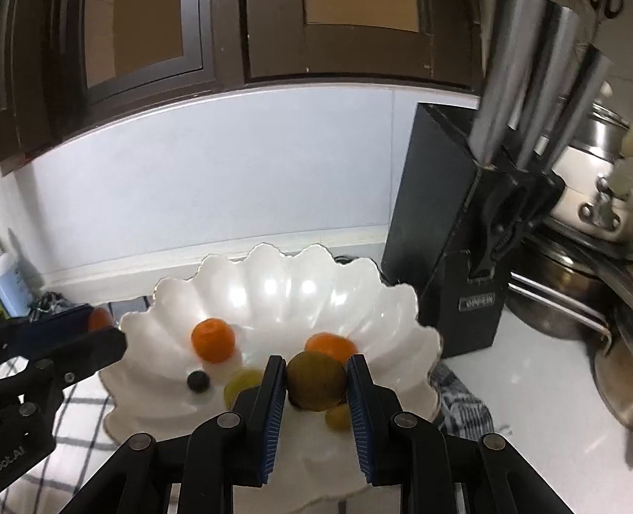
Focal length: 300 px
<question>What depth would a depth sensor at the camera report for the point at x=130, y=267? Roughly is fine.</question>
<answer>It's about 375 millimetres away.</answer>
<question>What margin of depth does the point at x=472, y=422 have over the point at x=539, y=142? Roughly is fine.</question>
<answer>The gap is 43 millimetres.</answer>
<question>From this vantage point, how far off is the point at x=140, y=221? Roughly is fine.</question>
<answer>It's about 353 millimetres away.</answer>
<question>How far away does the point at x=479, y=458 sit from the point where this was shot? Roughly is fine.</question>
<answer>Estimated at 57 millimetres.</answer>
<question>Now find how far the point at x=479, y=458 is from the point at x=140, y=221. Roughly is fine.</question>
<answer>~420 millimetres</answer>
